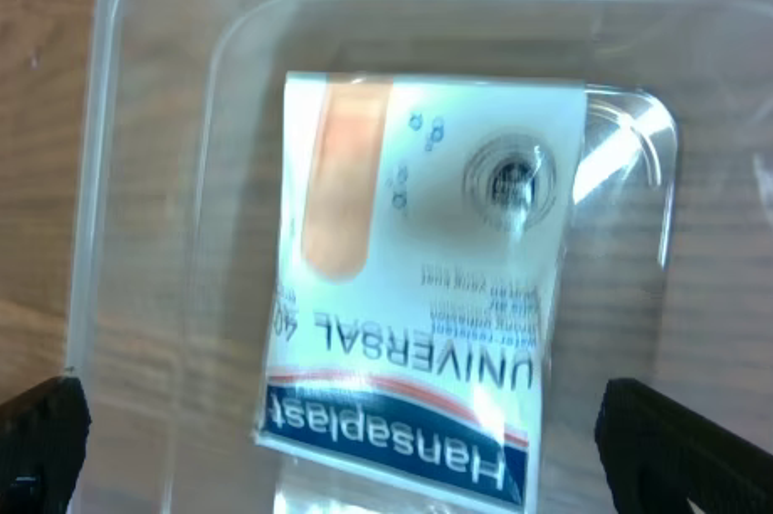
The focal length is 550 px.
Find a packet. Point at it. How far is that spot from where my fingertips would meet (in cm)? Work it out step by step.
Where the fingertips would meet: pixel (333, 409), depth ≈ 9.5 cm
Packet: pixel (431, 160), depth ≈ 13.7 cm
Forward = object depth - fingertip depth = 13.7 - 9.5 = 4.2 cm
Right of the fingertips ≈ 2.4 cm
Down from the fingertips ≈ -4.7 cm
Total distance = sqrt(forward^2 + right^2 + down^2) = sqrt(4.2^2 + 2.4^2 + (-4.7)^2) = 6.7 cm
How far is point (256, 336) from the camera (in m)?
0.204
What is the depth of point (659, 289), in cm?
16.3
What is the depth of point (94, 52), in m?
0.222
